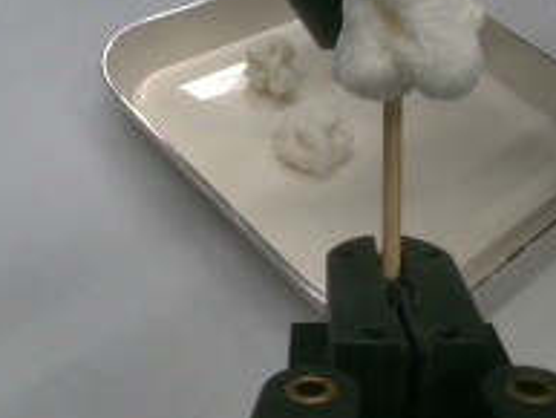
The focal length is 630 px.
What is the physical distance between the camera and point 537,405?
6.2cm

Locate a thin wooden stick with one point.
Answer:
(393, 180)

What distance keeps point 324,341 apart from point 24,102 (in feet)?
0.582

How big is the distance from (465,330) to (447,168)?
0.153 meters

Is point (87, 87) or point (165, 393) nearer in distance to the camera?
point (165, 393)

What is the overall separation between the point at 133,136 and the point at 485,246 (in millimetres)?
123

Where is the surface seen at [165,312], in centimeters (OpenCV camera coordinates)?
(-3.1, 2.9, 17.3)

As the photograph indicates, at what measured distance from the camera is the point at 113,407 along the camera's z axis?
153 mm

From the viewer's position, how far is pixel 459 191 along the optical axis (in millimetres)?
212

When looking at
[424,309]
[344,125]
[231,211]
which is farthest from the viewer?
[344,125]

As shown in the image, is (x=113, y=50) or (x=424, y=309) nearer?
(x=424, y=309)

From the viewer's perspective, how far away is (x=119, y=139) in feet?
0.712

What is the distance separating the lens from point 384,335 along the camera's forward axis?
77 millimetres

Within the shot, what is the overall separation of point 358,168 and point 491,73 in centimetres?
8.6

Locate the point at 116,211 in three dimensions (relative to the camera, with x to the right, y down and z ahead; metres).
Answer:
(-0.049, 0.001, 0.196)

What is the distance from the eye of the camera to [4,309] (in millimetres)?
169

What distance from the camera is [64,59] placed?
0.243 metres

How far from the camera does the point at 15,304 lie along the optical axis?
0.560 feet
